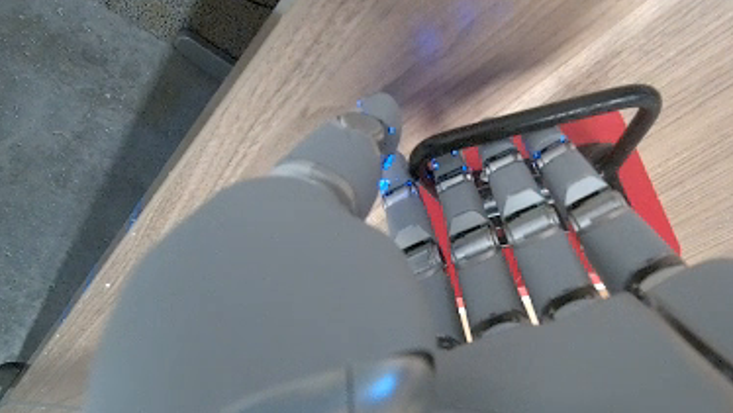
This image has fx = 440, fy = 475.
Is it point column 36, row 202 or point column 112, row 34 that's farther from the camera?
point column 112, row 34
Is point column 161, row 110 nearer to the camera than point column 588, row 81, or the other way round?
point column 588, row 81
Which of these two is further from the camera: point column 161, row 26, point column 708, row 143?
point column 161, row 26
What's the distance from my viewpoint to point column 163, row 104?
~111.0 cm
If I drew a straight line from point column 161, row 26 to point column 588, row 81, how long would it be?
~116.4 cm
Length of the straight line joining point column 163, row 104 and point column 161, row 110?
~1.7 cm
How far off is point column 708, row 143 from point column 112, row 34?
~119.3 cm
